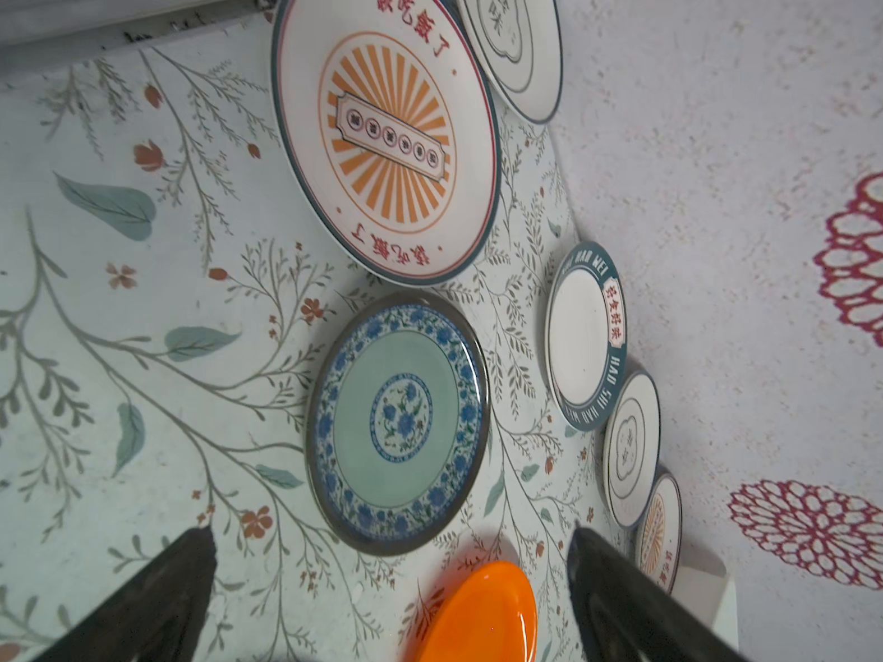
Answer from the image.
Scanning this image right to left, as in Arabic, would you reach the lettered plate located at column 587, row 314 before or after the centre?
before
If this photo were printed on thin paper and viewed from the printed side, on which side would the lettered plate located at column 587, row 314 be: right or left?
right
